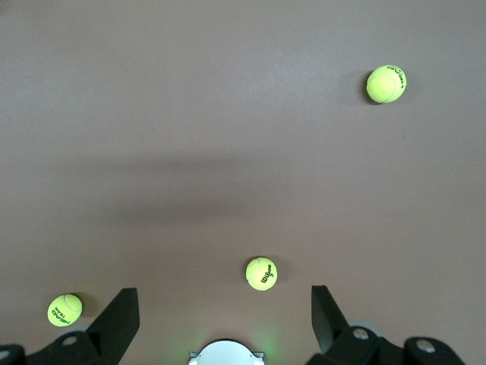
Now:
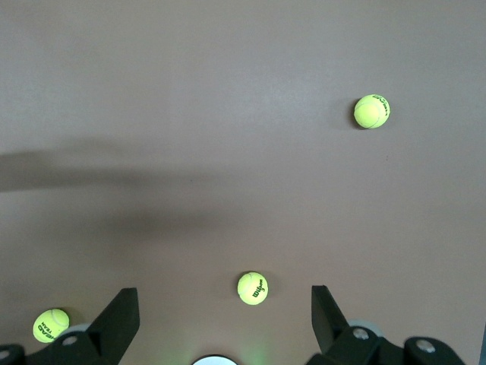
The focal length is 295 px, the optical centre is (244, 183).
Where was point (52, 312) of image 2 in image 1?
[64, 298]
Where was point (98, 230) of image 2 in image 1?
[104, 217]
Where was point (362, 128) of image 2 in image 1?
[375, 103]
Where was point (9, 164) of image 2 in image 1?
[14, 153]
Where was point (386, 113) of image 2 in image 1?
[403, 85]
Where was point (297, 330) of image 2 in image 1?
[308, 315]
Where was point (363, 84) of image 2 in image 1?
[376, 54]
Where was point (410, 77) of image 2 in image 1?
[430, 44]
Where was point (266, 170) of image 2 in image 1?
[273, 152]
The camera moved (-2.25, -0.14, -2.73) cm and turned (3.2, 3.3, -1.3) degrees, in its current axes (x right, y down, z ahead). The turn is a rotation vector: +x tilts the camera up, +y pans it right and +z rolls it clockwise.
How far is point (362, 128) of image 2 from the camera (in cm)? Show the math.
In image 1: (375, 103)
Lens distortion: small
With the camera's turn undone = (375, 103) rotated by (-3.2, -3.3, 1.3) degrees = (355, 125)
Shift in x = 355 − 362 = -7 px, too small to triangulate
Depth ≈ 63.1 cm
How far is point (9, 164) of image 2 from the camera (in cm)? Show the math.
In image 1: (14, 153)
Lens distortion: small
With the camera's turn undone = (14, 153) rotated by (-3.2, -3.3, 1.3) degrees = (-13, 163)
Shift in x = -13 − 9 = -22 px
Pixels from centre = -13 − 244 = -257 px
Depth = (focal length × move right − pixels from centre × move ahead) / shift = (295 × (-2.25) − (-257) × (-2.73)) / (-22) = (-663.75 − 701.61) / (-22) = -1365.36 / (-22) = 62.1 cm
